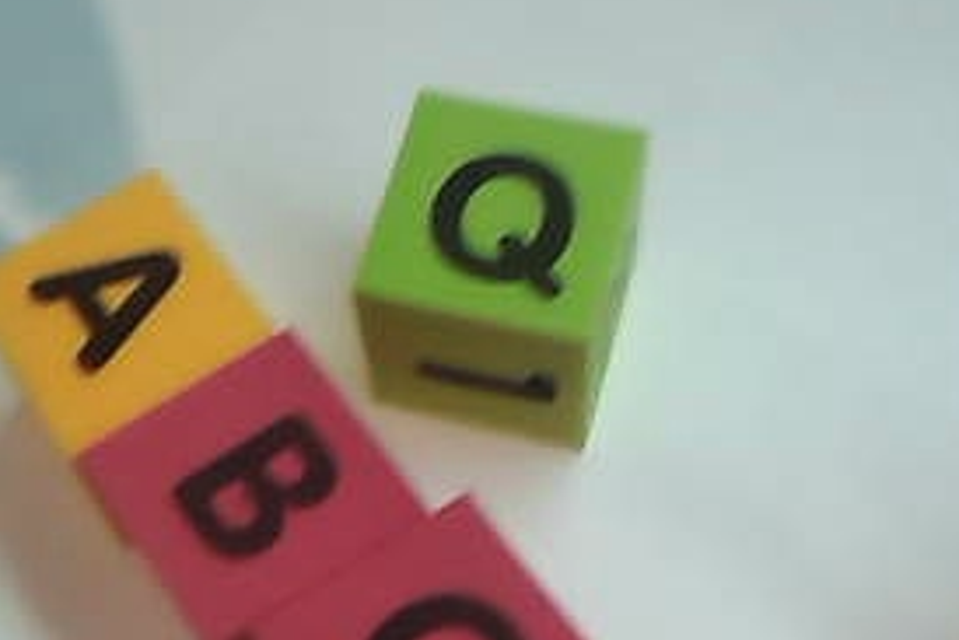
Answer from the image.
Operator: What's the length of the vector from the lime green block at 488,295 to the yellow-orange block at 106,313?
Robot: approx. 7.7 cm
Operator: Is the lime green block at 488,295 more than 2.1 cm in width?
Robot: yes
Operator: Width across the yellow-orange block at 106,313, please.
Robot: approx. 4.7 cm
